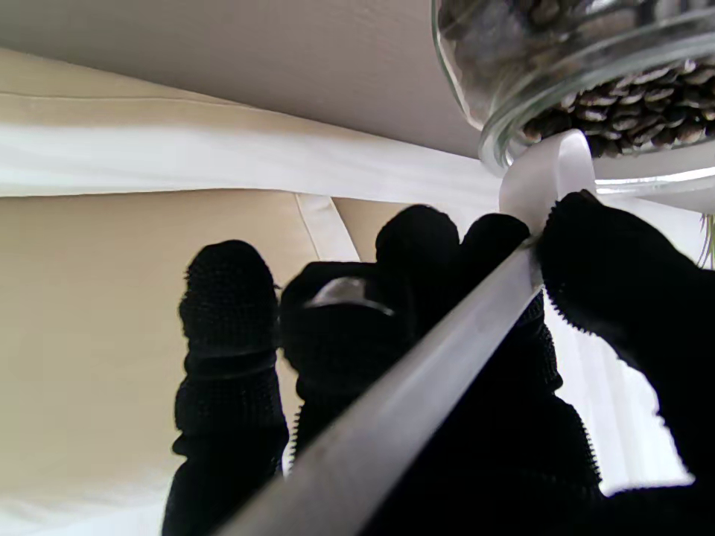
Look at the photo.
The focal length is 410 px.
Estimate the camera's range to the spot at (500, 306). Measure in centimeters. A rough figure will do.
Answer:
8 cm.
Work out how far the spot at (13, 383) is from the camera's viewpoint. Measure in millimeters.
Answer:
264 mm.
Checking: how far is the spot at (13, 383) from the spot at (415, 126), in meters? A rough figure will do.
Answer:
0.35 m.
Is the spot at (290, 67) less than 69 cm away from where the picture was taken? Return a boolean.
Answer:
True
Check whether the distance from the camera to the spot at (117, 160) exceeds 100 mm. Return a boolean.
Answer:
True
